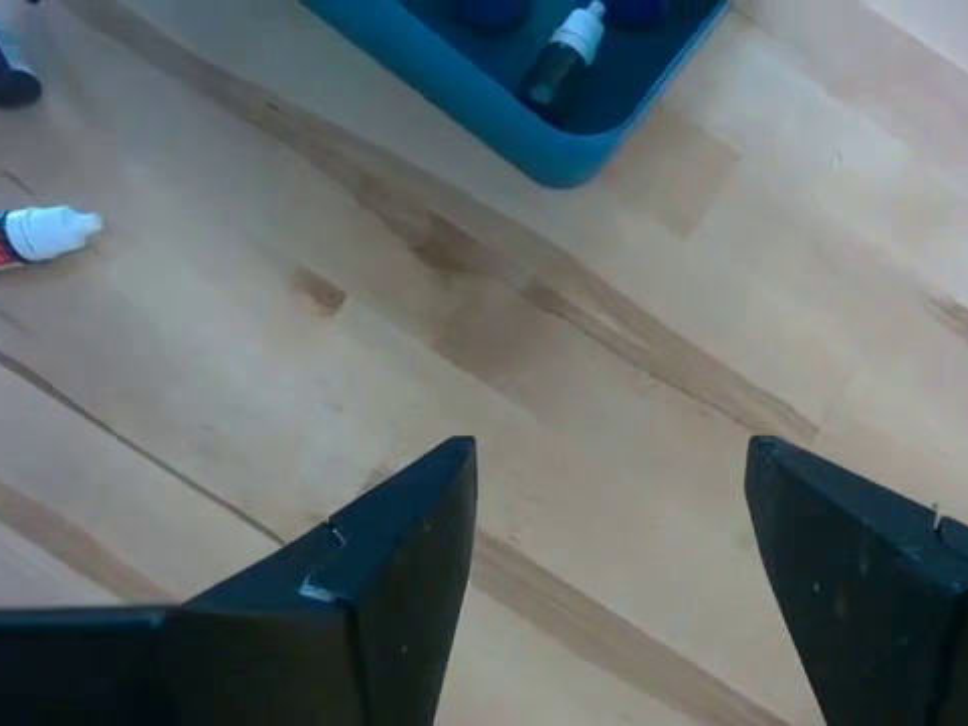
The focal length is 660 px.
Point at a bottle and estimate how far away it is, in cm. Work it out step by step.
Location: (1, 240)
Edges: (11, 211), (22, 265)
Size in pixels = √((22 - 11)² + (265 - 211)²) = 55 px
Physical size ≈ 1.8 cm
Depth = focal length · physical size / size in pixels = 660 · 1.8 / 55 = 21.6 cm
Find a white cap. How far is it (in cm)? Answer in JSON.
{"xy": [51, 230], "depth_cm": 22.2}
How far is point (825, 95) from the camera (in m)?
0.269
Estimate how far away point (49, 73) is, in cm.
24.1
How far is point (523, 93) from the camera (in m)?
0.242
